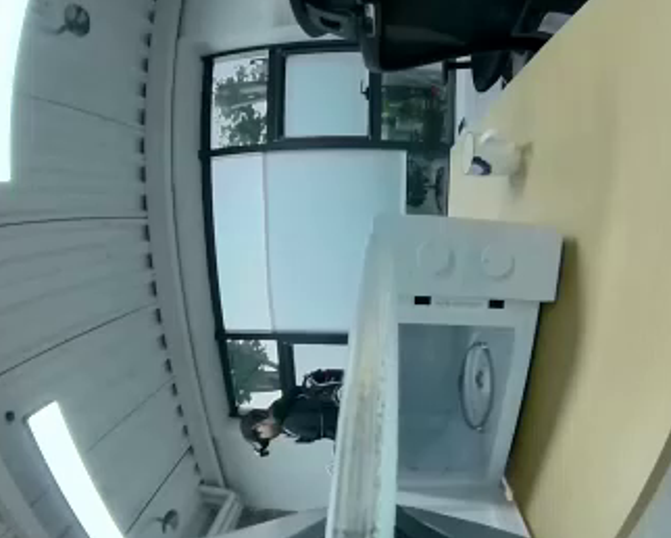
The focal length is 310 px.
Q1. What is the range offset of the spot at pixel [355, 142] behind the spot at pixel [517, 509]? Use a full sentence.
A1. Subtracting the depth of the spot at pixel [517, 509] from that of the spot at pixel [355, 142] gives 239.2 centimetres.

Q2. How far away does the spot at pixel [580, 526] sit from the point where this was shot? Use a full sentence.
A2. The camera is separated from the spot at pixel [580, 526] by 20.5 centimetres.

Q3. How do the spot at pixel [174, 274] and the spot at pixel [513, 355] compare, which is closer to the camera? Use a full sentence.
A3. In the comparison between the spot at pixel [174, 274] and the spot at pixel [513, 355], the closer to the camera is the spot at pixel [513, 355].

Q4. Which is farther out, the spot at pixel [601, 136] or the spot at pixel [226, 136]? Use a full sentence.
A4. As for the spot at pixel [601, 136] and the spot at pixel [226, 136], the farther away is the spot at pixel [226, 136].

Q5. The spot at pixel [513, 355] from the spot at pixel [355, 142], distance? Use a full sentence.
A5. Measured in 3D, the distance from the spot at pixel [513, 355] to the spot at pixel [355, 142] is 263.0 centimetres.

